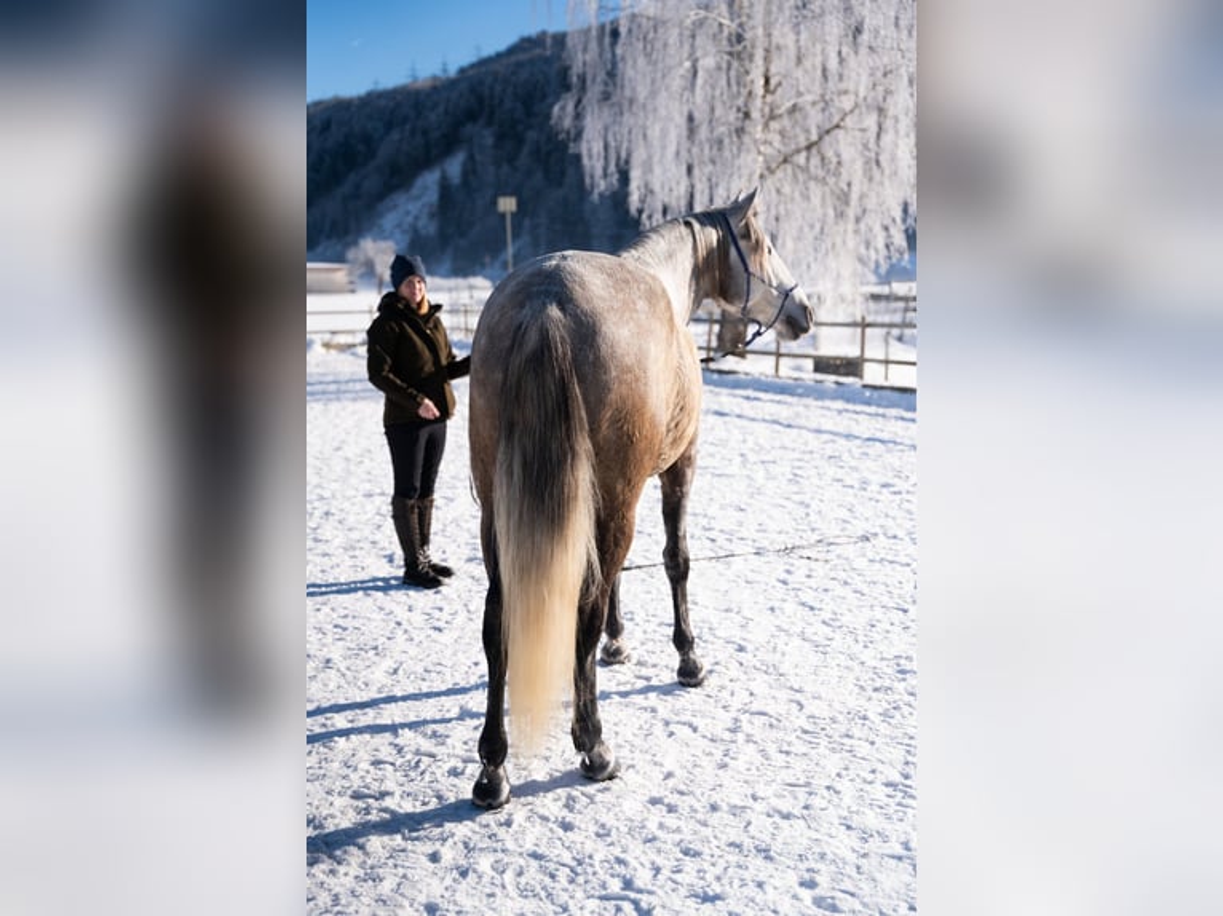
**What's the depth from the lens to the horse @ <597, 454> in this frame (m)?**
3.70

